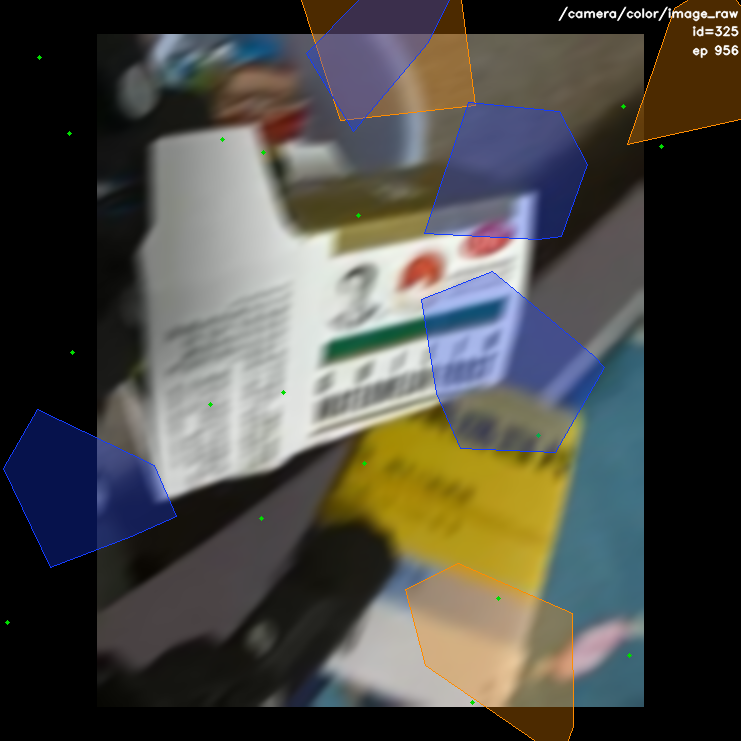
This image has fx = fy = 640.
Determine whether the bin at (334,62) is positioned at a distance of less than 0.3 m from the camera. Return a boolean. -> False
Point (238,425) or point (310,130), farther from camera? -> Point (310,130).
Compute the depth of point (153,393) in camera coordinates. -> 0.092 m.
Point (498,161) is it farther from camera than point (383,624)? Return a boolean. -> True
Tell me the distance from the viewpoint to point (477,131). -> 0.843 m.
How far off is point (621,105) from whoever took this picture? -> 0.937 m.
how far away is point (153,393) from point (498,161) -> 0.865 m.
